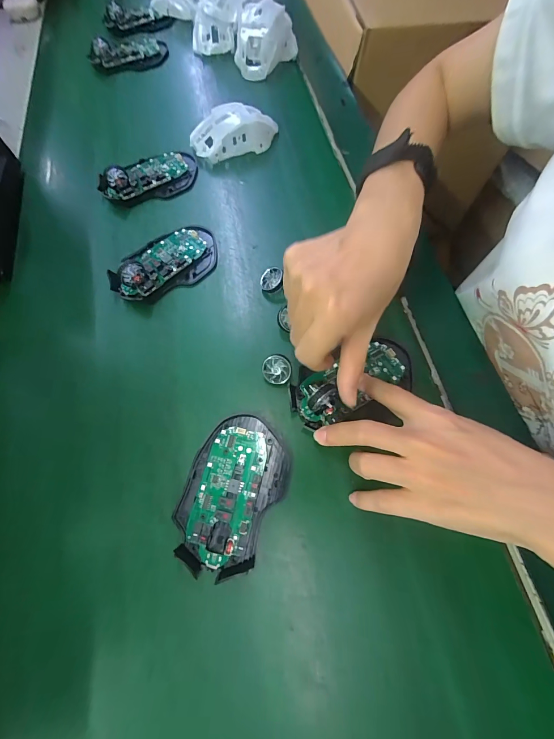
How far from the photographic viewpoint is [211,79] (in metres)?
0.492

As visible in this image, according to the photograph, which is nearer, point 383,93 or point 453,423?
point 453,423

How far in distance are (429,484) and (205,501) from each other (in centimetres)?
15.9

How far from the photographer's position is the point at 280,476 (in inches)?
9.90

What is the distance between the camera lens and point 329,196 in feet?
1.264

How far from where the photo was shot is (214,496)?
242 mm

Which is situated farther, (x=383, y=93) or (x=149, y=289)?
(x=383, y=93)

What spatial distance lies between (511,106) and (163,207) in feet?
1.108

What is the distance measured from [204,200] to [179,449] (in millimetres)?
293

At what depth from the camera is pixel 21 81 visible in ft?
1.681

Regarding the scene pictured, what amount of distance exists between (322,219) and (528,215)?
0.209 m

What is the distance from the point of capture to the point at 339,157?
409 millimetres

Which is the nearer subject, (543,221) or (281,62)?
(543,221)

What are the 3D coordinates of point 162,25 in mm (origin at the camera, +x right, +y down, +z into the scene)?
(-201, -603, 555)

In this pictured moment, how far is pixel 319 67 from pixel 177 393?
0.550 meters

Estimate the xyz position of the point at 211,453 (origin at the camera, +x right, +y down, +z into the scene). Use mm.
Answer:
(-53, 68, 254)

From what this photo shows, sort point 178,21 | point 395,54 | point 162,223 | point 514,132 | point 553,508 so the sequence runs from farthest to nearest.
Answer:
point 178,21 → point 395,54 → point 162,223 → point 514,132 → point 553,508

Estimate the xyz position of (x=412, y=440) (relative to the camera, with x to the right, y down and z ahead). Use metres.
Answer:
(0.086, 0.045, 0.200)

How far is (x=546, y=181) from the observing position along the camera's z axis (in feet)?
0.670

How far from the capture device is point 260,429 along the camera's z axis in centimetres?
26.6

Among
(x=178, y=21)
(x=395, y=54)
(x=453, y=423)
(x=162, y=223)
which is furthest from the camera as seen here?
(x=178, y=21)

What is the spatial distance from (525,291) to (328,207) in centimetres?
24.6

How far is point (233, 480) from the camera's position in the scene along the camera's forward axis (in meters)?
0.243
